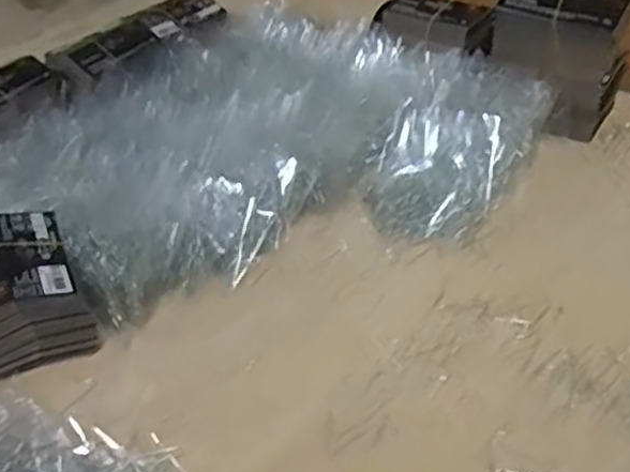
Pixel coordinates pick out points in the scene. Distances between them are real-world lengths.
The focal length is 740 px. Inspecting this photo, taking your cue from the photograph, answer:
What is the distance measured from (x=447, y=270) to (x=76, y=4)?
728 millimetres

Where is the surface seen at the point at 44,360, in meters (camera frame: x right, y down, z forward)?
(-0.177, 0.081, 0.473)

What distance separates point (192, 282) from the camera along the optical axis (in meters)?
0.537

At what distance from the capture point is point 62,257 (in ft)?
1.555

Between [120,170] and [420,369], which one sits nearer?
[420,369]

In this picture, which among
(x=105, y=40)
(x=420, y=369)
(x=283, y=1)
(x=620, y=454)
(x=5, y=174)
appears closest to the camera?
(x=620, y=454)

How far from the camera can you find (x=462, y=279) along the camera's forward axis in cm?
55.3

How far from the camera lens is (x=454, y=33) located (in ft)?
2.379

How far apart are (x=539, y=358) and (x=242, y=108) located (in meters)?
0.330

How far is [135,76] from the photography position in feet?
2.281

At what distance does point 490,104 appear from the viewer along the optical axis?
649 mm

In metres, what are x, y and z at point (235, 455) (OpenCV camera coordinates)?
(-0.047, 0.128, 0.434)

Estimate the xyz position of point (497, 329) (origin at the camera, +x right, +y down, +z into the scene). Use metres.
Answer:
(0.120, 0.062, 0.513)

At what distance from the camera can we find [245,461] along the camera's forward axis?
1.415 ft

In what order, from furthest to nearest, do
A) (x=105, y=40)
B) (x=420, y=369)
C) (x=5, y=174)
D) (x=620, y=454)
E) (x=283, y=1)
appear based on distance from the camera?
(x=283, y=1), (x=105, y=40), (x=5, y=174), (x=420, y=369), (x=620, y=454)

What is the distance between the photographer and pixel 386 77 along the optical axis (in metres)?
0.703

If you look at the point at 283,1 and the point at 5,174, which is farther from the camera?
the point at 283,1

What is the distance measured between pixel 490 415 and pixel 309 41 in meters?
0.450

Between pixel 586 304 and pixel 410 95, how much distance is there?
243 mm

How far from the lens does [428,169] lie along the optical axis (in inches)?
24.46

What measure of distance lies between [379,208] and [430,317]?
121mm

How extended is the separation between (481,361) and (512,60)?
301mm

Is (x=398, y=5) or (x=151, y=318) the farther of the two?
(x=398, y=5)
